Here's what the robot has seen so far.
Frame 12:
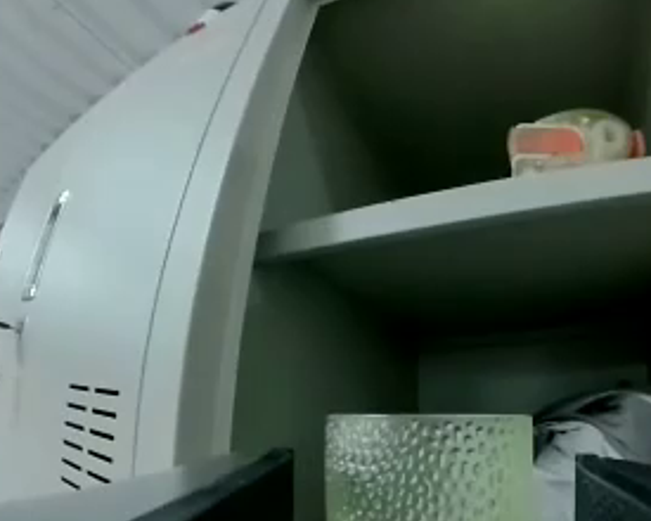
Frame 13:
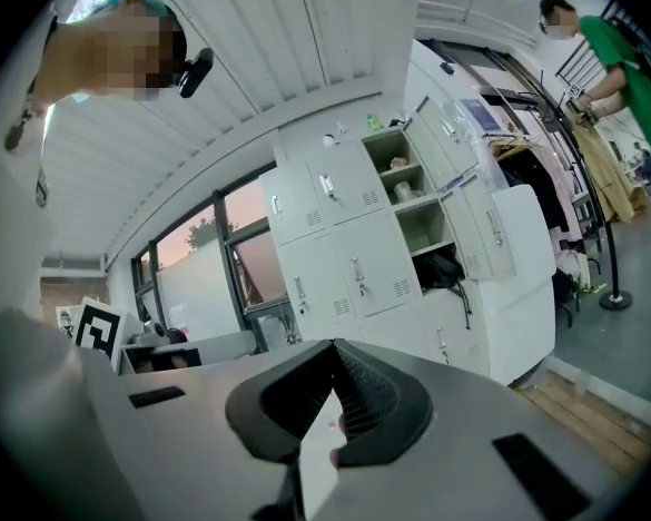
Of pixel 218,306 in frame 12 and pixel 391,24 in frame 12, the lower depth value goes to pixel 218,306 in frame 12.
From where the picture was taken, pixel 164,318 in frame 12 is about 17 cm away.
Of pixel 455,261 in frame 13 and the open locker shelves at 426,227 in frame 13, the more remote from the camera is the open locker shelves at 426,227 in frame 13.
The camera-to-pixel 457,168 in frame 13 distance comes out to 55 cm.
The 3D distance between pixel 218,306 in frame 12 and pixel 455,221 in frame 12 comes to 12 cm.
